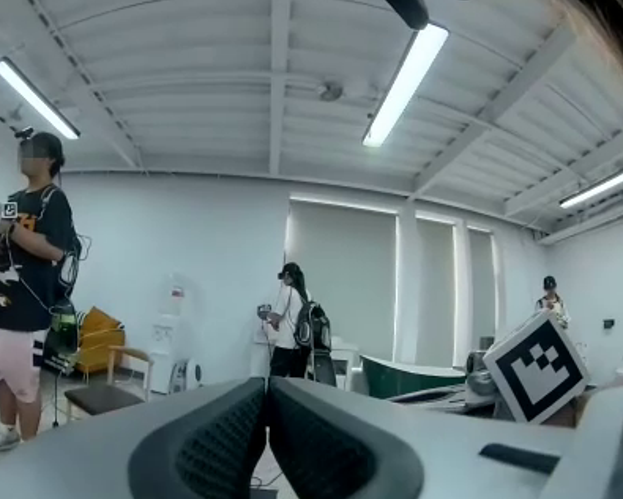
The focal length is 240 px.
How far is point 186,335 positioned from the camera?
8.630 feet

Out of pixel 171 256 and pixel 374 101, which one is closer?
pixel 374 101

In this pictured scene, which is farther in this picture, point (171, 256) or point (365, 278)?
point (365, 278)

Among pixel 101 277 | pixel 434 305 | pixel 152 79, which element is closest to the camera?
pixel 152 79

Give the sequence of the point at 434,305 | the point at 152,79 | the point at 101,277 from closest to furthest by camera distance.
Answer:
the point at 152,79
the point at 101,277
the point at 434,305

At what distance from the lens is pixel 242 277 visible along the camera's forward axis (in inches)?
116.73

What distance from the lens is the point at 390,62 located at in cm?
175.9

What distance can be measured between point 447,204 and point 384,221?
3.987 ft

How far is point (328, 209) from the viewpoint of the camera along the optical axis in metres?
3.54

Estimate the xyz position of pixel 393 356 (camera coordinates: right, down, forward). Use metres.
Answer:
(1.205, 1.494, 3.216)

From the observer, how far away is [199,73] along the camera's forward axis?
178.1 cm

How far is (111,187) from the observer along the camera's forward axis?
2893 millimetres

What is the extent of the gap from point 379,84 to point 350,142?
2.867ft

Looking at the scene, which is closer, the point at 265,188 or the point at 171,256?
the point at 171,256

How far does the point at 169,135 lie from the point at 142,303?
229.1cm

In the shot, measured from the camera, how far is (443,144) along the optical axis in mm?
2685

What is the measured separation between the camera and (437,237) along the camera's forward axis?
3762mm

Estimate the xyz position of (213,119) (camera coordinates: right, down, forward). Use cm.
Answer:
(-107.0, -152.2, 240.2)

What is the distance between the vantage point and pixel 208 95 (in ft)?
6.82

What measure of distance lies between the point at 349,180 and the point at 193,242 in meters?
2.32

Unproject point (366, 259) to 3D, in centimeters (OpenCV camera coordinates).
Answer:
(79.9, 14.4, 346.6)

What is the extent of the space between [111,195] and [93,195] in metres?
0.36

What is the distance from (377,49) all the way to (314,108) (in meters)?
0.86
